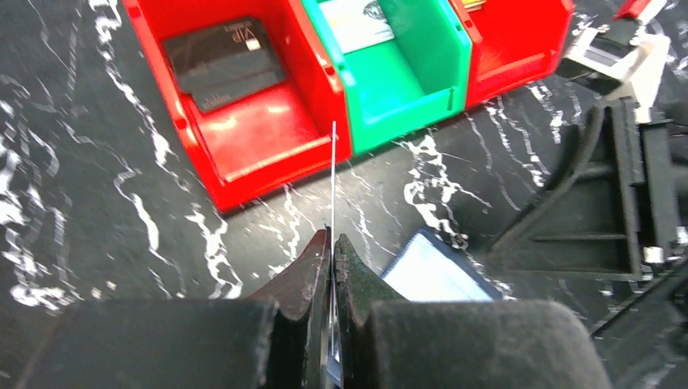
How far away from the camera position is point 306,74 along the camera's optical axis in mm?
292

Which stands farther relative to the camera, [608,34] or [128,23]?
[128,23]

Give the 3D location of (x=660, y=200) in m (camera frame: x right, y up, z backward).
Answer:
(0.178, -0.001, -0.192)

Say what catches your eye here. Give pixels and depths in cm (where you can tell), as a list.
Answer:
- credit card (333, 182)
- green bin (406, 113): 30.4 cm
- red bin (243, 174): 26.4 cm
- black card (223, 65): 31.4 cm

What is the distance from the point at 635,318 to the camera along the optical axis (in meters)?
0.359

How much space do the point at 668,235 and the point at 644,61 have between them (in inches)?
4.21

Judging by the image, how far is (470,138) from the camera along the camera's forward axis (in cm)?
36.4

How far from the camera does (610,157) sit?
0.199 metres

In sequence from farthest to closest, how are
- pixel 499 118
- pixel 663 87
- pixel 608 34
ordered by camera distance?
1. pixel 663 87
2. pixel 499 118
3. pixel 608 34

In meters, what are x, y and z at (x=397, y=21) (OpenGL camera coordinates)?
(0.060, 0.178, -0.352)

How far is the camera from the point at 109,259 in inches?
10.92

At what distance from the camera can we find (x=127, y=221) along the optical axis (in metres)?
0.286

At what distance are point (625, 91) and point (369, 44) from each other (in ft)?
0.730

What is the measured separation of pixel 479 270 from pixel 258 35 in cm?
30.6

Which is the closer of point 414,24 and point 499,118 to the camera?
point 414,24

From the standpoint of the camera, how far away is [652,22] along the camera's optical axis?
1.480ft

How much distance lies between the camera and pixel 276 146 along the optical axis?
1.039 feet

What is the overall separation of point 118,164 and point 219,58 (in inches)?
4.98
